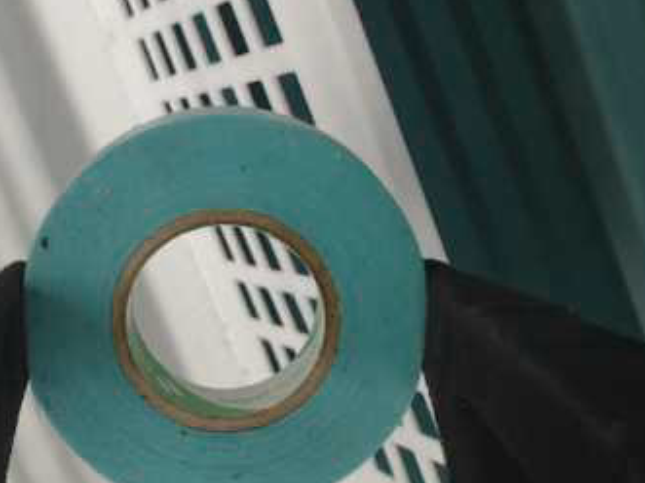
The scene depth at point (601, 308) is 35.9cm.
For point (544, 90) versus point (149, 400), closer to the camera is point (149, 400).
Point (102, 98) appears at a camera distance of 31.4cm.
